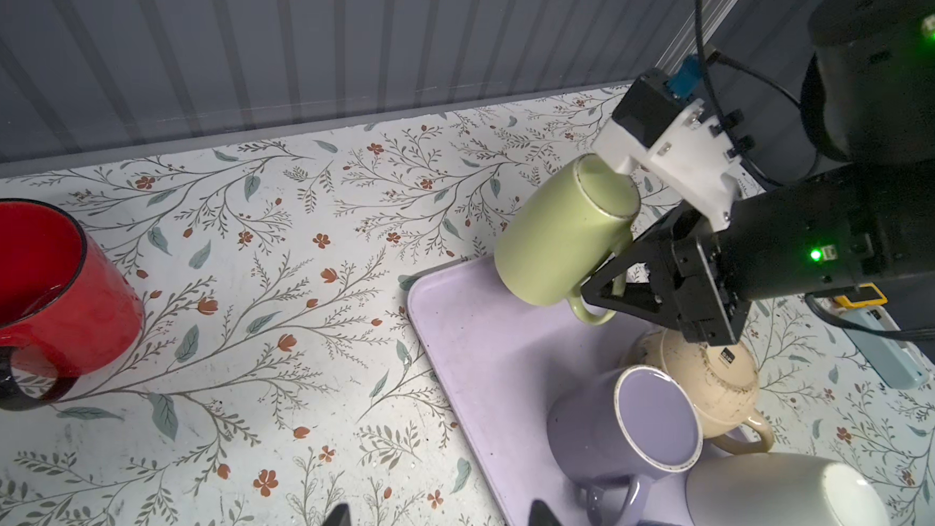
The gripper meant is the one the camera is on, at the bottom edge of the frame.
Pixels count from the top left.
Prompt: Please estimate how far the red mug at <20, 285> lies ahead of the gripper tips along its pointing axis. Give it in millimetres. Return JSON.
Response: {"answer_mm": 189}

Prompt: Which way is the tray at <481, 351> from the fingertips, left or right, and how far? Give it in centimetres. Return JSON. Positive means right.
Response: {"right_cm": 4.5}

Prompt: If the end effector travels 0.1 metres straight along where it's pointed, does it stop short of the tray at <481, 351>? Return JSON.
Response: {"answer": true}

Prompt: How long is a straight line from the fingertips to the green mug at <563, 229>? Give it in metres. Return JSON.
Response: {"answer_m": 0.222}

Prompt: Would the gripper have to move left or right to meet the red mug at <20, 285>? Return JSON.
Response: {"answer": "left"}

